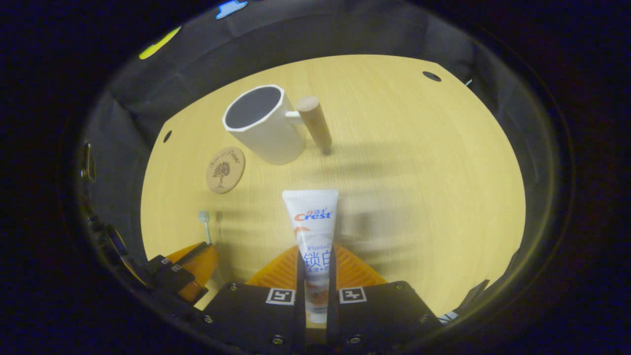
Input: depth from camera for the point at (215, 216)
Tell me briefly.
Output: About 22.7 cm from the camera.
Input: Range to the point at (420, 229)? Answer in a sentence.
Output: I'd say 16.8 cm.
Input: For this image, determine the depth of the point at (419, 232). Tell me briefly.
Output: 16.7 cm from the camera.
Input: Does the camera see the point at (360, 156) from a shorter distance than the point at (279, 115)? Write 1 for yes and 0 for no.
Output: 0
